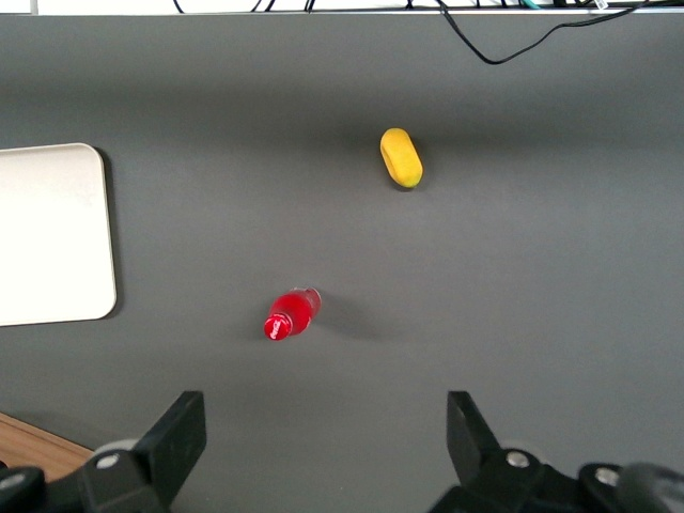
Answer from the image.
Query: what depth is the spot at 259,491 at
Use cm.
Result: about 67.6 centimetres
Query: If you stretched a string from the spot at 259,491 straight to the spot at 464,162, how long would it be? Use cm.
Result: about 59.9 centimetres
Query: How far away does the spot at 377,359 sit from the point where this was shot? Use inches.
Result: about 25.2 inches
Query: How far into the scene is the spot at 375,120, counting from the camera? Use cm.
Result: about 62.1 centimetres
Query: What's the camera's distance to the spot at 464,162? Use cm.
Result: about 61.5 centimetres
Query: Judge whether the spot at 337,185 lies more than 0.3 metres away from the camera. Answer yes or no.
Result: yes
